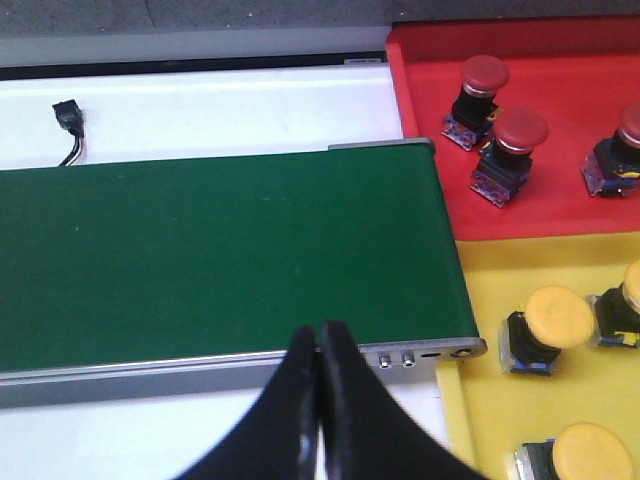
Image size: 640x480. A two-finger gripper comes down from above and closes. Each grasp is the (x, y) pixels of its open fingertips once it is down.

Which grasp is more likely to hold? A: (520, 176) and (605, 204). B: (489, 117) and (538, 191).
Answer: B

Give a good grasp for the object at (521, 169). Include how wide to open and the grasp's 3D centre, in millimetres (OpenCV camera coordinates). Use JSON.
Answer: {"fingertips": [[471, 139], [549, 166]], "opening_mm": 60, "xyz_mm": [149, -59, 382]}

